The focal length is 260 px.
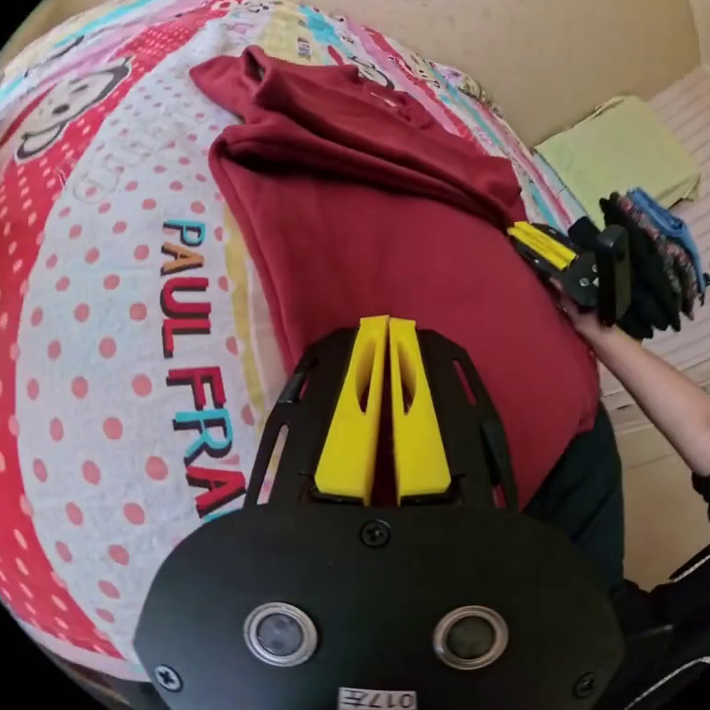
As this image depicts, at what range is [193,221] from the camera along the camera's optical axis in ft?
0.417

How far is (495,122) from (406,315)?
5.158ft

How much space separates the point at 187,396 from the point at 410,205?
0.773ft

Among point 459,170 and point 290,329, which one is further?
point 459,170

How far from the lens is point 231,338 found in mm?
120

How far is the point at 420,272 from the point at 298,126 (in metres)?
0.145

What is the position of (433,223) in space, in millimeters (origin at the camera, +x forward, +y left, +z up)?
(228, -74, 127)

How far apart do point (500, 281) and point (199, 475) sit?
0.969ft

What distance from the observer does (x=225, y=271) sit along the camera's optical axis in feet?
0.423

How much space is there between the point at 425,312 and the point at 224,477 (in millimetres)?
159

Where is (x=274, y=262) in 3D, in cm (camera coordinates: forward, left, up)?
(13.6, 4.5, 4.9)

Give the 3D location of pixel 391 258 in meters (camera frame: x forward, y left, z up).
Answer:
(0.187, -0.026, 0.072)

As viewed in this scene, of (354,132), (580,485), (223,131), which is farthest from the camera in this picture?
(580,485)

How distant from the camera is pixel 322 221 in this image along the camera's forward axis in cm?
16.4

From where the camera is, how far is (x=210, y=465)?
0.098 meters

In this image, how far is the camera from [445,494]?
0.062 metres

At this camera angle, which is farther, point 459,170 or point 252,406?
point 459,170

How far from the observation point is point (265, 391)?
0.397 ft

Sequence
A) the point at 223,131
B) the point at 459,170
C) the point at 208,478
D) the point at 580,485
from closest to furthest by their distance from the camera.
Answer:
the point at 208,478
the point at 223,131
the point at 459,170
the point at 580,485

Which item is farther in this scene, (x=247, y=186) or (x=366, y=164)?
(x=366, y=164)

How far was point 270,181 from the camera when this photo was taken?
0.500 feet

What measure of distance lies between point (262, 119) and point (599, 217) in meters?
2.514

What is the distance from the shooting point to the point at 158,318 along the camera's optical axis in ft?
0.345
